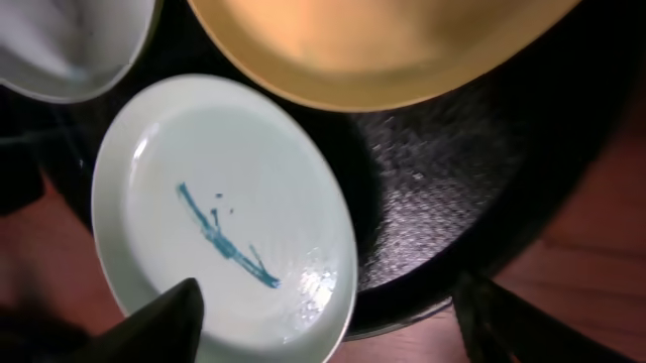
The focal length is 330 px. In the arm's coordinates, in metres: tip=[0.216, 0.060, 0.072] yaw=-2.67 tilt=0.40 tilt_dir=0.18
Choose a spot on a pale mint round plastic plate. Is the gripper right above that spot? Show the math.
Pale mint round plastic plate: pixel (222, 202)
Going straight down, the gripper lands at: (382, 201)
Gap right in the image ≈ -0.092 m
Gap up in the image ≈ -0.011 m
Image right, in the arm's axes = (cos(yaw), sin(yaw)) = (cos(-2.67), sin(-2.67)) = (-0.891, -0.454)
Image up, in the arm's axes = (-sin(yaw), cos(yaw)) = (0.454, -0.891)
Move = gap right × image right + gap up × image up = -0.092 × (-0.891, -0.454) + (-0.011) × (0.454, -0.891) = (0.077, 0.052) m
Target = tip + move = (0.216, 0.060) + (0.077, 0.052) = (0.293, 0.112) m
Length of the move = √(0.077² + 0.052²) = 0.093 m
Lined up (within 0.02 m)? 0.093 ≥ 0.02, so no
